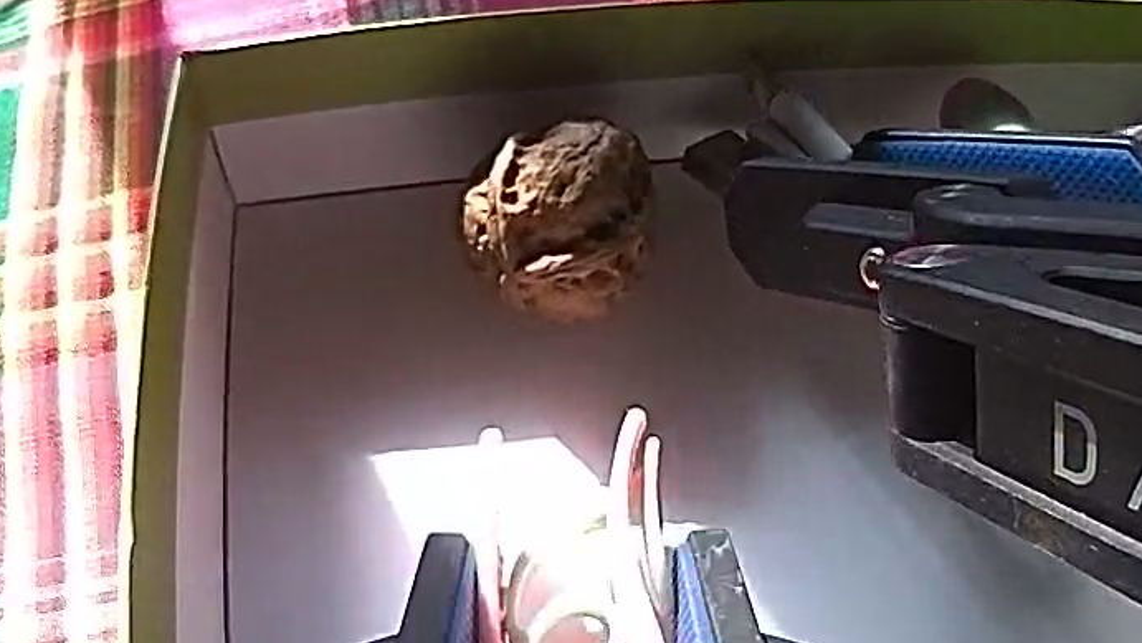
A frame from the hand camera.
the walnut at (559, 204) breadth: 1.0 in
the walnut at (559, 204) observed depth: 5.3 in
